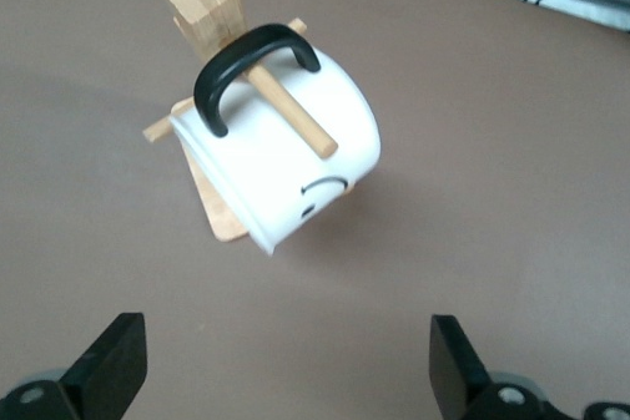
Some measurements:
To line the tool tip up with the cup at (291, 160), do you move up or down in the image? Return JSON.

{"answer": "up"}

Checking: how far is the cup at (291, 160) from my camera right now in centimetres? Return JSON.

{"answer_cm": 23.7}

